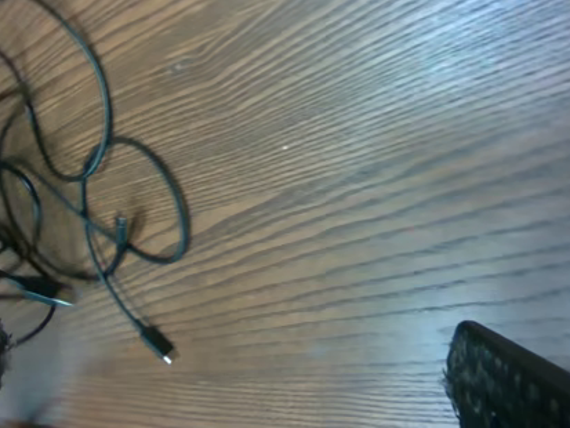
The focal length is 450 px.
Query: After going 10 centimetres forward, am I still short of the plug at (152,337)? Return a boolean.
Result: True
Query: how far left-right is the plug at (152,337) relative to the hand
Tell me briefly.
Result: From here, 6.2 centimetres left.
